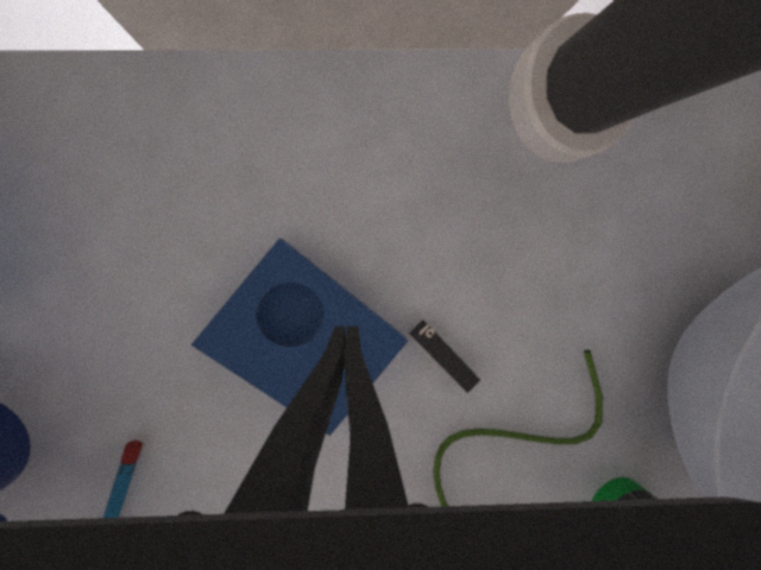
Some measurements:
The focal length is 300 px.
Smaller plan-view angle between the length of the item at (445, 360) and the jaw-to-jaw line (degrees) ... 47
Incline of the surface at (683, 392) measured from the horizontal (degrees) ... 54
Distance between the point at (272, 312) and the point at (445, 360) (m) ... 0.127
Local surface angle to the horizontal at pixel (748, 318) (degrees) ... 79
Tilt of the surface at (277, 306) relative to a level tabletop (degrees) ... 0
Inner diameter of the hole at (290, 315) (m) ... 0.042
